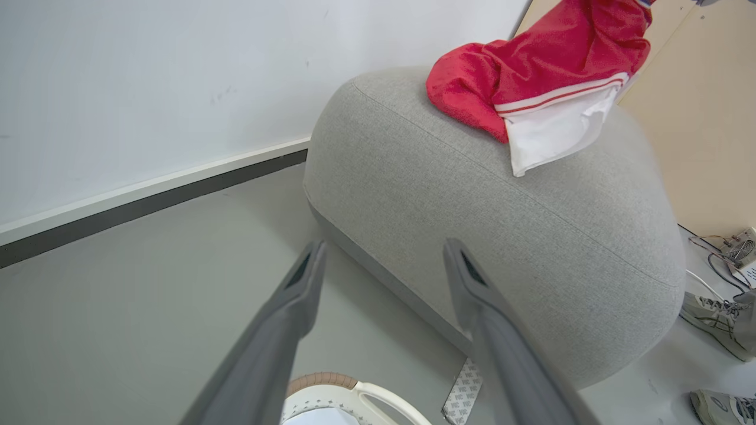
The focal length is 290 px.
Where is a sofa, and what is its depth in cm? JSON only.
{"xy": [502, 235], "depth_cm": 33.9}
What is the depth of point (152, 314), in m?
0.411
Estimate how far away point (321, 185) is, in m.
0.480
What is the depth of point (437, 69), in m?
0.385
